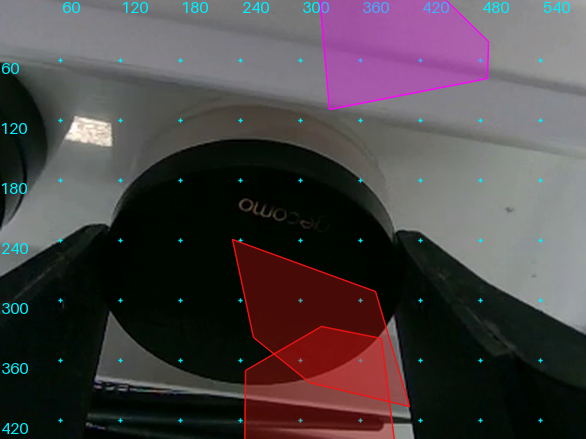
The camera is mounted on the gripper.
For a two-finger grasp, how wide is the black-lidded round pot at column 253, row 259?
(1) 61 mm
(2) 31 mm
(1) 61 mm

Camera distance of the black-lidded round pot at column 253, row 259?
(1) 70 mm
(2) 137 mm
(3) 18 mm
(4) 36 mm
(2) 137 mm

